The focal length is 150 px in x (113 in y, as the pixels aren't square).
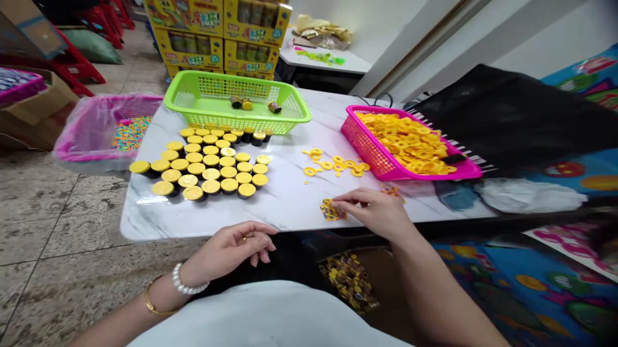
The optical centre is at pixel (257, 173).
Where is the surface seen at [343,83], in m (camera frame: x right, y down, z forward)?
(0.918, -1.269, 1.606)

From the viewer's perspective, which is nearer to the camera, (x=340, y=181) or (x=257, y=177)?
(x=257, y=177)

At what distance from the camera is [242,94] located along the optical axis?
1.604ft

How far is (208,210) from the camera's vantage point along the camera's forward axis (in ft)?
0.938

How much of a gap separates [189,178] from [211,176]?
38mm

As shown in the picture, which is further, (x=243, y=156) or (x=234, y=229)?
(x=243, y=156)

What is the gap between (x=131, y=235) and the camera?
243 mm

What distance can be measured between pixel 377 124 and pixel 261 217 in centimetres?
49.4

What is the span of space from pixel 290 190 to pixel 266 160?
0.339ft

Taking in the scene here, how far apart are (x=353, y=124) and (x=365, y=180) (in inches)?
8.97

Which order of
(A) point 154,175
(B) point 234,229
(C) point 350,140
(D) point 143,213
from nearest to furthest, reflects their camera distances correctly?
(B) point 234,229, (D) point 143,213, (A) point 154,175, (C) point 350,140

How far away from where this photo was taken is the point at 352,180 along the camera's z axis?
0.396m

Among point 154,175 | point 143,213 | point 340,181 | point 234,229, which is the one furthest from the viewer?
point 340,181

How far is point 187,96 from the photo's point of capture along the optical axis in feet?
1.427

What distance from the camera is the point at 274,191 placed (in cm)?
33.1

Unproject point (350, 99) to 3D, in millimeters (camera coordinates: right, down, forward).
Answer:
(447, -471, 725)

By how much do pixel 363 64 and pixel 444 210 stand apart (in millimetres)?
1293

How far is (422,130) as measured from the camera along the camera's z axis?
443mm

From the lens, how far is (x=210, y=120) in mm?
363

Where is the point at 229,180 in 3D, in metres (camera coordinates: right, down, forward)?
(-0.052, 0.019, 0.281)

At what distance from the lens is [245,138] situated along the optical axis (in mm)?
400

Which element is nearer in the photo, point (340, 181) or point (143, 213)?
point (143, 213)

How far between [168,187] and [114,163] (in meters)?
0.215
